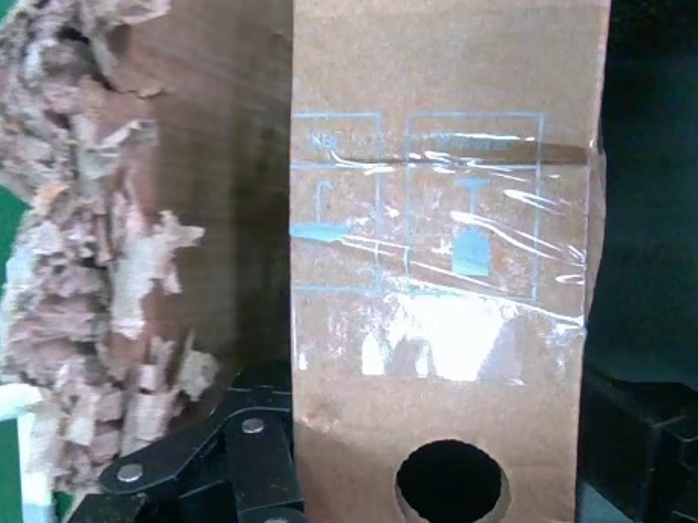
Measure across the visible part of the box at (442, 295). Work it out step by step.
Real size ≈ 5.4 cm
Edge pixels: (290, 293), (590, 298)
Apparent size = √((590 - 290)² + (298 - 293)²) = 300 px
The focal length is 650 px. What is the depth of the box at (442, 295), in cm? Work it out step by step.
Depth = focal length · real size / apparent size = 650 · 5.4 / 300 = 11.7 cm
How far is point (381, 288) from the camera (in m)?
0.12
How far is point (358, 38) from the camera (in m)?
0.12
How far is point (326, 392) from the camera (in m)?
0.12
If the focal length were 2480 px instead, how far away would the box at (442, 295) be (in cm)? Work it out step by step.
Depth = focal length · real size / apparent size = 2480 · 5.4 / 300 = 44.6 cm
